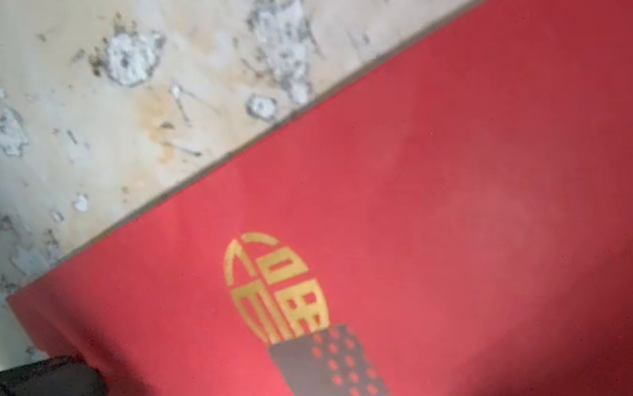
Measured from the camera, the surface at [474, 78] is 6.6 cm away.
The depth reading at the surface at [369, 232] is 8.6 cm.
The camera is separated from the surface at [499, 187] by 6.9 cm.
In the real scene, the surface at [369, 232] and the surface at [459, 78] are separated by 2.9 cm, point to point.
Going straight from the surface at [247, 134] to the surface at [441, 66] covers 3.9 cm.
